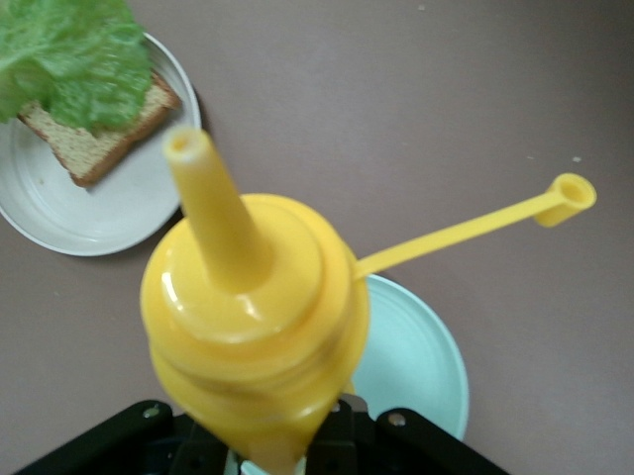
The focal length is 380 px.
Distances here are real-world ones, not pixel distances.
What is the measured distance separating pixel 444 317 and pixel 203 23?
1.076 ft

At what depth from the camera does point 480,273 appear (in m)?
0.32

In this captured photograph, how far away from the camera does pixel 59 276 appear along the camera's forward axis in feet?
1.14

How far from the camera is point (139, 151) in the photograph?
1.096 feet

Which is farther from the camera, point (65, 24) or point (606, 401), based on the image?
point (606, 401)

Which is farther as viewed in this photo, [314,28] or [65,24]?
[314,28]

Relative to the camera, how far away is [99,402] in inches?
13.60

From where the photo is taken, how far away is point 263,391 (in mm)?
78

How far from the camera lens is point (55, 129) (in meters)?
0.32

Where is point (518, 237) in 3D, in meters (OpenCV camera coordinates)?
(0.163, -0.002, 0.312)

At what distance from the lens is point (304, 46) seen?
327 mm

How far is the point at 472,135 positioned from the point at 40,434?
1.537ft

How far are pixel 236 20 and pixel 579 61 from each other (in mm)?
288

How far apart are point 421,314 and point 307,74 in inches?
8.68

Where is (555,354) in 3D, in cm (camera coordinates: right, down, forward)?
(19.2, 9.4, 30.9)

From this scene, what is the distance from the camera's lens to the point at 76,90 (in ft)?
0.95

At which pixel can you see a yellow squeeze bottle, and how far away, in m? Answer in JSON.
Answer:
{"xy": [248, 318], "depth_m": 0.075}

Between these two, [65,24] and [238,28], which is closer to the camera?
[65,24]
